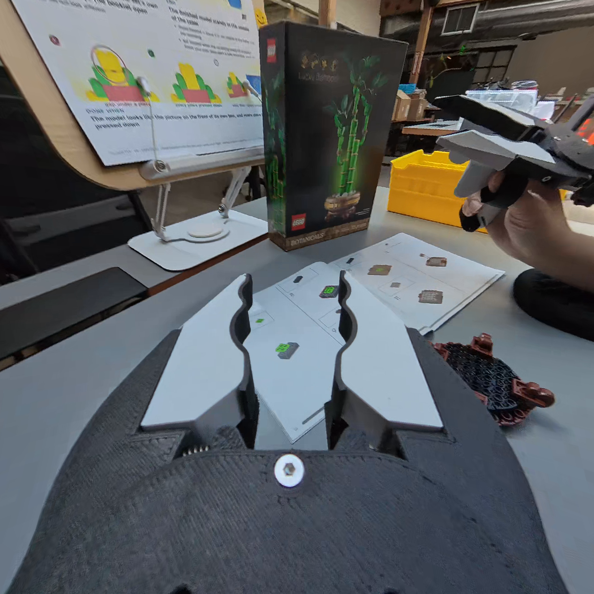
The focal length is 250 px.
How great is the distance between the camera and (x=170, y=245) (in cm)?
42.3

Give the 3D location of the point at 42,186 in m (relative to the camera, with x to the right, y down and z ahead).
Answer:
(-0.837, -0.363, 0.818)

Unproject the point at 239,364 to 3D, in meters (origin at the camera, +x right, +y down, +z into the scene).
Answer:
(-0.018, 0.021, 0.078)

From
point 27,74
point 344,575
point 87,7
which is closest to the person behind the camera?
point 344,575

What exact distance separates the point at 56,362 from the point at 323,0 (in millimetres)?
5294

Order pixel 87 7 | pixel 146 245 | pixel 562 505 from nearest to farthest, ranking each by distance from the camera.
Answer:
pixel 562 505 < pixel 87 7 < pixel 146 245

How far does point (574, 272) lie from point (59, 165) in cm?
130.2

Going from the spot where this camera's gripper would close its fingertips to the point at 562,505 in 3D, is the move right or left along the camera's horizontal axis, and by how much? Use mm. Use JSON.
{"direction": "right", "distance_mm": 166}

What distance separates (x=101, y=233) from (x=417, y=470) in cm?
130.1

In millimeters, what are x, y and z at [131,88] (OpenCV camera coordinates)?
(-174, -220, 262)

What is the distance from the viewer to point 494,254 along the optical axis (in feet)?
1.371

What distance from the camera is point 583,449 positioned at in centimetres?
18.2

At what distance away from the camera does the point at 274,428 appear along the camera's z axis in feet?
0.630

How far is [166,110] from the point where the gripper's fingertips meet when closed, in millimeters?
285

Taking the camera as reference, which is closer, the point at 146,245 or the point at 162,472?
the point at 162,472

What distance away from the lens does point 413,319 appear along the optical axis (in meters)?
0.287

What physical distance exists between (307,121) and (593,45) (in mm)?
8209

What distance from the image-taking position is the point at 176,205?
9.431 feet

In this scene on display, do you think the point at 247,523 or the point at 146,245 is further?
the point at 146,245

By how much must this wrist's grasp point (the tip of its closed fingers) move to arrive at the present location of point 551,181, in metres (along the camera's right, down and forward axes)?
(0.229, -0.089, 0.071)

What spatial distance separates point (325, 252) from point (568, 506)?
0.352m

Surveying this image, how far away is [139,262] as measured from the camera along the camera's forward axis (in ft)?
1.268

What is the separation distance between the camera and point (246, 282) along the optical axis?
4.83 inches

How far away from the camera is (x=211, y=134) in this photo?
32.7cm

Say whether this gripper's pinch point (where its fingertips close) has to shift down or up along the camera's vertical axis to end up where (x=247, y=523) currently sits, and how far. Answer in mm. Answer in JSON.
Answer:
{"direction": "down", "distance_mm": 54}

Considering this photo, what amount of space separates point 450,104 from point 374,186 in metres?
0.184

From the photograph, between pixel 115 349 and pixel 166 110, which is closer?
pixel 115 349
